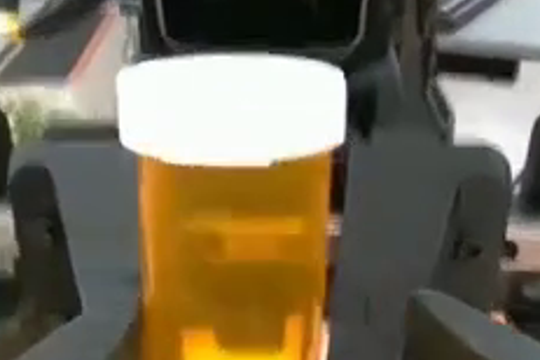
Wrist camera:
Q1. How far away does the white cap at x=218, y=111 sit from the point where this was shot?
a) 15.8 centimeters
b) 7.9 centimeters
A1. b) 7.9 centimeters

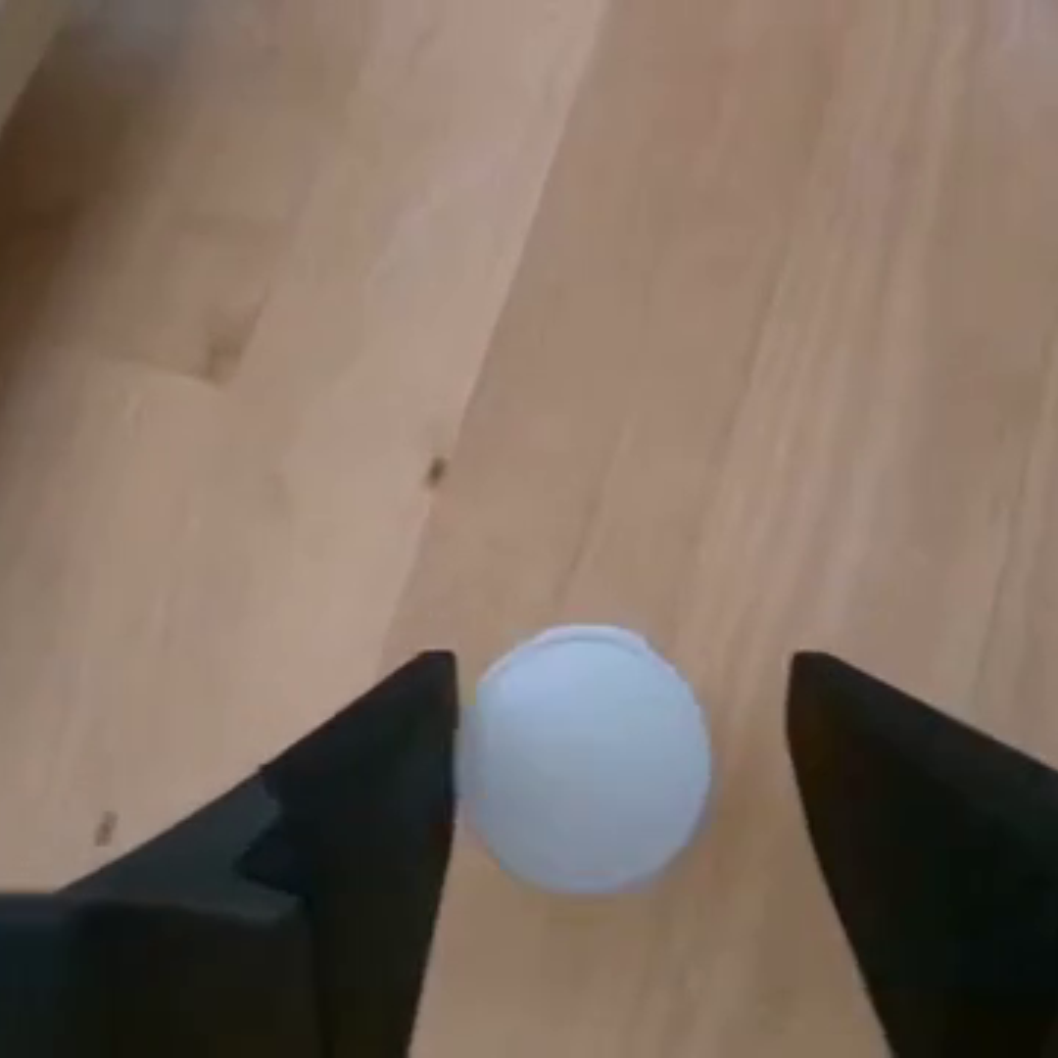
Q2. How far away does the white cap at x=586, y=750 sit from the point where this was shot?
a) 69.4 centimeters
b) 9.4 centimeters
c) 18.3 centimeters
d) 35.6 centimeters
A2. b) 9.4 centimeters

